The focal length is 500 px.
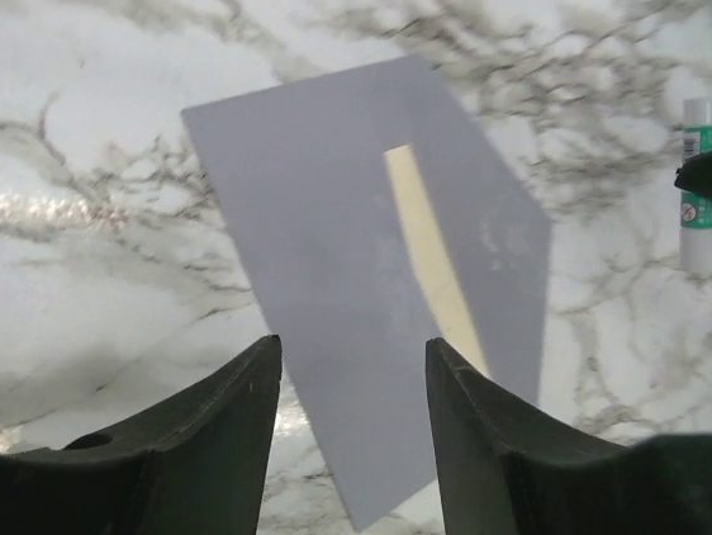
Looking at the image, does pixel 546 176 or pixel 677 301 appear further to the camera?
pixel 677 301

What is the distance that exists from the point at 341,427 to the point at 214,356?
0.073m

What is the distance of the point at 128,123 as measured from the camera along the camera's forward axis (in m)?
0.210

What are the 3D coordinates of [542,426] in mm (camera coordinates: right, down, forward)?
(31, 26, 79)

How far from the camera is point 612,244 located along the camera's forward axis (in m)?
0.339

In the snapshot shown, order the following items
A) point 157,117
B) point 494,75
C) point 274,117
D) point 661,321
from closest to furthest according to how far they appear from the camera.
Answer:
point 157,117 → point 274,117 → point 494,75 → point 661,321

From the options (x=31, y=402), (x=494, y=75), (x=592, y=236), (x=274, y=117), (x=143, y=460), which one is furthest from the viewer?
(x=592, y=236)

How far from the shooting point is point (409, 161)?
0.268 m

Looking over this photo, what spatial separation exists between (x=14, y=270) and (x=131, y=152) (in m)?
0.064

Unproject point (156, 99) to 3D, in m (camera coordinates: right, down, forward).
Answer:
(-0.084, -0.071, 0.215)

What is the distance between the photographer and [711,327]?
0.390 meters

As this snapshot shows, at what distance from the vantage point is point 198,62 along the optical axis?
8.78 inches

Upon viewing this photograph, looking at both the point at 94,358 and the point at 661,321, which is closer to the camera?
the point at 94,358

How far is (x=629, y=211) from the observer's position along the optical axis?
348mm

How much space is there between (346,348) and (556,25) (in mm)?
250

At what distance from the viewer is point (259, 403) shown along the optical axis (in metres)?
0.119

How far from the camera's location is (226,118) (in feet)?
0.745

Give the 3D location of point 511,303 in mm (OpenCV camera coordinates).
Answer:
(94, 22, 297)

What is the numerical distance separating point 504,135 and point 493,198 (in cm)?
4.0

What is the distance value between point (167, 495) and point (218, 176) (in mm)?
176

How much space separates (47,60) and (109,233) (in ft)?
0.229

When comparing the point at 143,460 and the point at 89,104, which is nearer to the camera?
the point at 143,460

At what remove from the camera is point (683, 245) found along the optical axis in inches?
9.40
